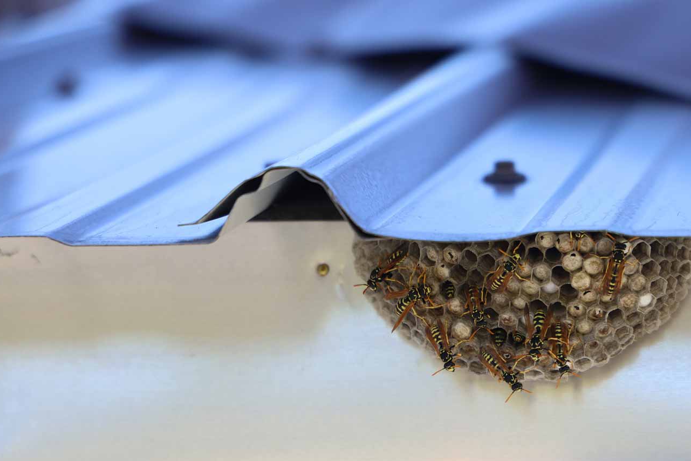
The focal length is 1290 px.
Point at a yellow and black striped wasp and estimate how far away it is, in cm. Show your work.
Location: (561, 349)
Endpoints: (559, 321), (559, 385)
Apparent size = 385 − 321 = 64 px
Physical size ≈ 1.8 cm
Distance = focal length × physical size ÷ apparent size = 1290 × 1.8 ÷ 64 = 36.3 cm
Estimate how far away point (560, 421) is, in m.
0.371
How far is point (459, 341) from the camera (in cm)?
36.8
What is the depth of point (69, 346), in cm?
39.2
